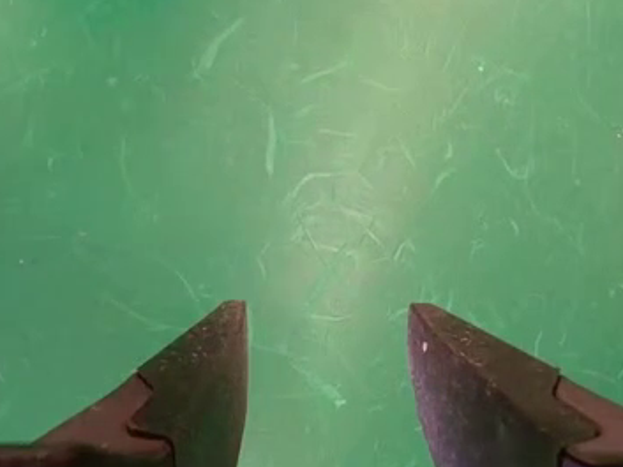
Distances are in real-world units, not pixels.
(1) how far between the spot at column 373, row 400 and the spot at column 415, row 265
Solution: About 2.9 in
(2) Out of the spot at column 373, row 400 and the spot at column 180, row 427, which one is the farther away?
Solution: The spot at column 373, row 400
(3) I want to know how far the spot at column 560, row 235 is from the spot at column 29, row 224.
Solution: About 11.1 in
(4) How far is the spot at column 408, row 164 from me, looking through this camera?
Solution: About 12.3 in
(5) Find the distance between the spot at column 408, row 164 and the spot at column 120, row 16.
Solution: About 6.8 in
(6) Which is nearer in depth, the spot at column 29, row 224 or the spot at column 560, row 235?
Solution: The spot at column 29, row 224
